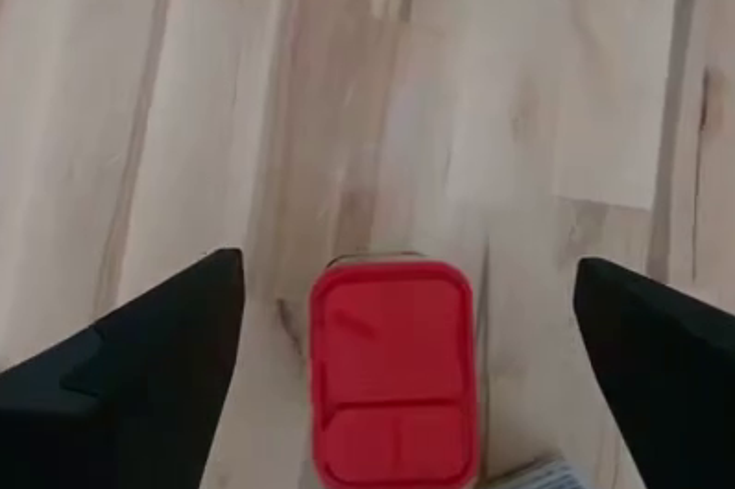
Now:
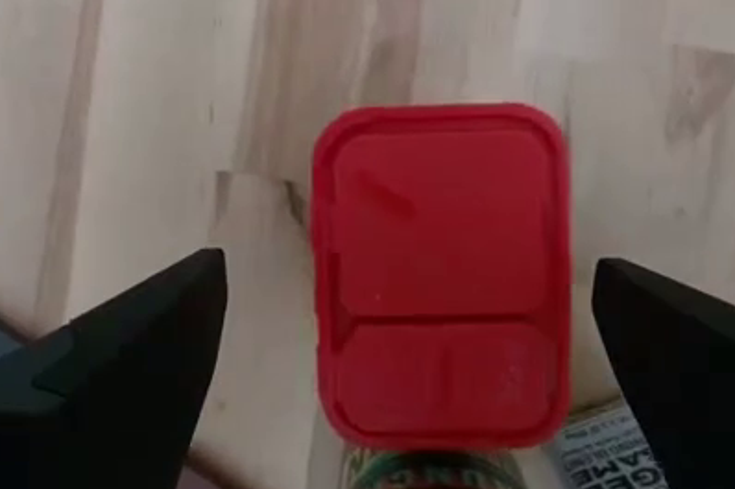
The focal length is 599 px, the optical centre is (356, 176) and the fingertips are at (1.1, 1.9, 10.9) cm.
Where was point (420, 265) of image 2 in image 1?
[379, 369]
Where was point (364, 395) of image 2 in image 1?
[344, 457]
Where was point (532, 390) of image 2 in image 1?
[454, 451]
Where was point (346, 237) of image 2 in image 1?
[331, 351]
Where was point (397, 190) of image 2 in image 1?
[365, 321]
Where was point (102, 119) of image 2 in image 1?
[134, 259]
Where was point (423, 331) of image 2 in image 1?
[382, 412]
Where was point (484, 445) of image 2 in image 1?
out of view
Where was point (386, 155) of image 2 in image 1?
[358, 299]
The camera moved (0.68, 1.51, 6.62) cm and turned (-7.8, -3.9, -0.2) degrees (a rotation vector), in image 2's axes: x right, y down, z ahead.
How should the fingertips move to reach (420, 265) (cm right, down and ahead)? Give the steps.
Match in image 1: (379, 369)
Lens distortion: small, but the shift is too small to rely on once the turn is undone
Estimated depth ≈ 11.0 cm
Right of the camera = (x − centre x) × depth / focal length = (420 − 356) × 11.0 / 599 = 1.2 cm
Down from the camera = (y − centre y) × depth / focal length = (265 − 176) × 11.0 / 599 = 1.6 cm
From the fingertips = (right, down, depth) − fingertips = (1.2, 1.6, 11.0) − (1.1, 1.9, 10.9) = (0.1, -0.3, 0.1) cm
Between the fingers? yes
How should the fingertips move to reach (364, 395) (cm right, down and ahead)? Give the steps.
Match in image 1: (344, 457)
Lens distortion: small
Corrected for the turn = (344, 457) rotated by (7.8, 3.9, 0.2) degrees = (384, 363)
Parallax in y = 363 − 395 = -32 px
Pixels from centre = 363 − 176 = 187 px
Depth = (focal length × move down − pixels from centre × move ahead) / parallax = (599 × 1.51 − 187 × 6.62) / (-32) = (904.49 − 1237.94) / (-32) = -333.45 / (-32) = 10.4 cm
Right of the camera = (x − centre x) × depth / focal length = (364 − 356) × 10.4 / 599 = 0.1 cm
Down from the camera = (y − centre y) × depth / focal length = (395 − 176) × 10.4 / 599 = 3.8 cm
From the fingertips = (right, down, depth) − fingertips = (0.1, 3.8, 10.4) − (1.1, 1.9, 10.9) = (-1.0, 1.9, -0.5) cm
Between the fingers? maybe
